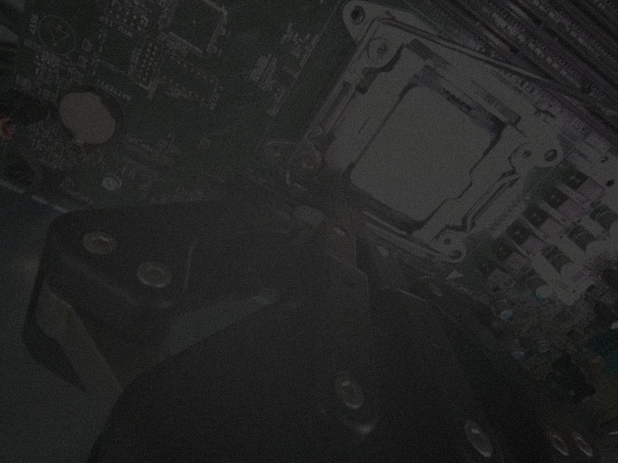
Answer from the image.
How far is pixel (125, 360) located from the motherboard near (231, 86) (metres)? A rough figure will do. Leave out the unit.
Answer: 0.11
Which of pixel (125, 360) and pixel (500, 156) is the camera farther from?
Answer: pixel (500, 156)
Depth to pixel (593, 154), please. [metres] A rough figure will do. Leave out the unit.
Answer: 0.15
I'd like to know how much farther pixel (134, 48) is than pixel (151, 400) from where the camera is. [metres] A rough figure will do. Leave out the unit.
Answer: 0.08
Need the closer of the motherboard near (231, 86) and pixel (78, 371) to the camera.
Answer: pixel (78, 371)
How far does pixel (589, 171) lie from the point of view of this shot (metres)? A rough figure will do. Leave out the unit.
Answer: 0.15
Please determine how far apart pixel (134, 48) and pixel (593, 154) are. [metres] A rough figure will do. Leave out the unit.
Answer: 0.18
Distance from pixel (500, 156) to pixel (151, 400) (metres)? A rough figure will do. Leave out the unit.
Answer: 0.14
